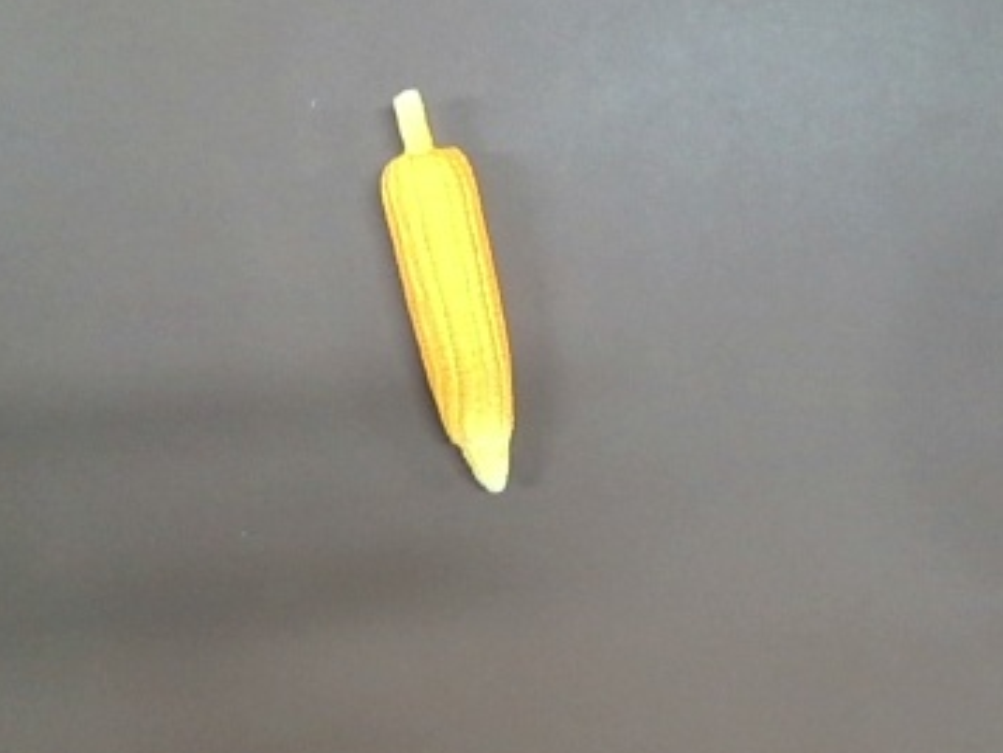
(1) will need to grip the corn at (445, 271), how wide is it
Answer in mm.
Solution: 46 millimetres
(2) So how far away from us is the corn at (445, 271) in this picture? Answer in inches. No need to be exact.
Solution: 21 inches
